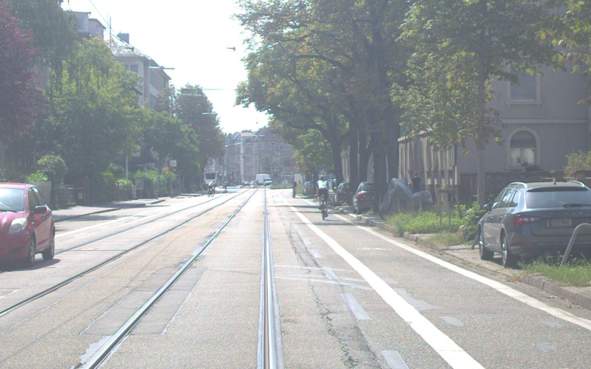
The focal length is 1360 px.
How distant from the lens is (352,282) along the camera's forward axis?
67.2 feet

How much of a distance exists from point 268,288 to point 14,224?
702cm

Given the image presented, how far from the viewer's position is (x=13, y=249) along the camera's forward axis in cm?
2443

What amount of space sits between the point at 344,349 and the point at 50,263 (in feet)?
45.0

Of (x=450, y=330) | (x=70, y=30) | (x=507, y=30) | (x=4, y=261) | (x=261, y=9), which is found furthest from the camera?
(x=70, y=30)

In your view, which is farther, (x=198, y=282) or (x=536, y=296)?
(x=198, y=282)

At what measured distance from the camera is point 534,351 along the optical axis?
12.2m

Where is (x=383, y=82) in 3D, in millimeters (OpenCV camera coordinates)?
(3473, -4026, 54039)

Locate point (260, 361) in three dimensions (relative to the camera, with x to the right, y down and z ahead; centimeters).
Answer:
(-29, 147, 1139)

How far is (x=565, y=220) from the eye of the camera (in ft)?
74.6

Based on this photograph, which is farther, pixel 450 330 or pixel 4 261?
pixel 4 261

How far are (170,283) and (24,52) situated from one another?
29033 millimetres

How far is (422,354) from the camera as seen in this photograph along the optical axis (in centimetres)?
1185

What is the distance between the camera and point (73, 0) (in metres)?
64.5

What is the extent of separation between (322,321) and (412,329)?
1.40 m

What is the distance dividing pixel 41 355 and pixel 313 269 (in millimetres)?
12156

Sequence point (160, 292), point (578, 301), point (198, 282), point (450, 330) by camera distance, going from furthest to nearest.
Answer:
point (198, 282) > point (160, 292) > point (578, 301) > point (450, 330)

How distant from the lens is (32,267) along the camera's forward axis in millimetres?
24640

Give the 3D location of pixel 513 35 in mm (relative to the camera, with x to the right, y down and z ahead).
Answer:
(4854, -3284, 30270)

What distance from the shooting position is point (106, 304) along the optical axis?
16.7 m

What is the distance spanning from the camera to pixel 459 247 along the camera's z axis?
101ft

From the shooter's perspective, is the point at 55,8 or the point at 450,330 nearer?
the point at 450,330

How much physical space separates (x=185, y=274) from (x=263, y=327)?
8.73 metres
